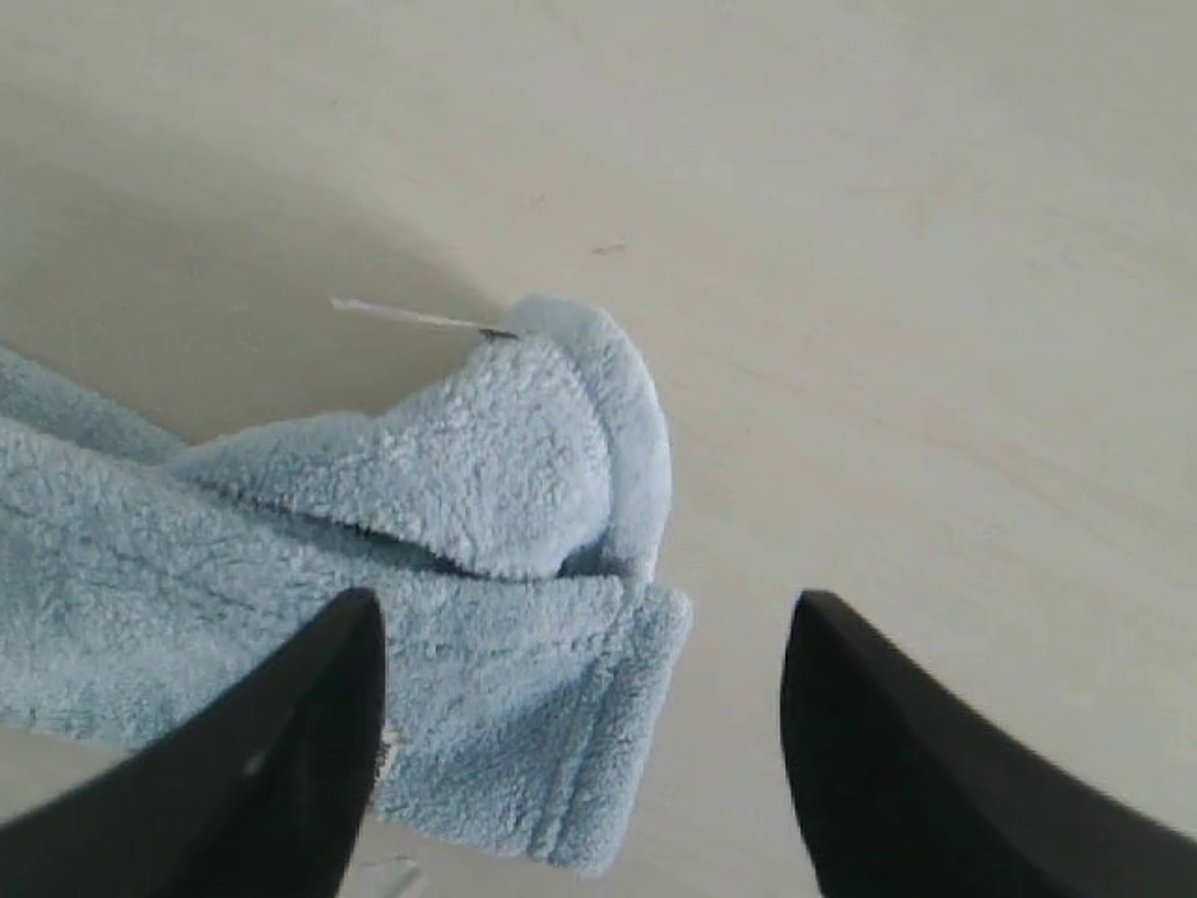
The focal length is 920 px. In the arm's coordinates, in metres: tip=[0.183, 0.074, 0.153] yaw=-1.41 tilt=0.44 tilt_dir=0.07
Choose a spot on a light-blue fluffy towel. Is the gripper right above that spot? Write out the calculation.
Light-blue fluffy towel: at (449, 562)
Going straight down, the gripper lands at: (563, 570)
Gap right in the picture ~ -0.029 m
Gap up in the picture ~ 0.003 m
Picture right, in the arm's axes = (cos(yaw), sin(yaw)) = (cos(-1.41), sin(-1.41)) = (0.160, -0.987)
Picture up, in the arm's axes = (-sin(yaw), cos(yaw)) = (0.987, 0.160)
Move = gap right * picture right + gap up * picture up = -0.029 * (0.160, -0.987) + 0.003 * (0.987, 0.160) = (-0.002, 0.029) m
Target = tip + move = (0.183, 0.074) + (-0.002, 0.029) = (0.181, 0.103) m
Length of the move = sqrt((-0.002)**2 + 0.029**2) = 0.029 m
Lined up (within 0.02 m)? 0.029 >= 0.02, so no
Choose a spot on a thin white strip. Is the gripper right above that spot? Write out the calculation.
Thin white strip: at (403, 315)
Going straight down, the gripper lands at: (563, 570)
Gap right in the picture ~ -0.048 m
Gap up in the picture ~ 0.072 m
Picture right, in the arm's axes = (cos(yaw), sin(yaw)) = (cos(-1.41), sin(-1.41)) = (0.160, -0.987)
Picture up, in the arm's axes = (-sin(yaw), cos(yaw)) = (0.987, 0.160)
Move = gap right * picture right + gap up * picture up = -0.048 * (0.160, -0.987) + 0.072 * (0.987, 0.160) = (0.063, 0.059) m
Target = tip + move = (0.183, 0.074) + (0.063, 0.059) = (0.246, 0.133) m
Length of the move = sqrt(0.063**2 + 0.059**2) = 0.086 m
Lined up (within 0.02 m)? 0.086 >= 0.02, so no
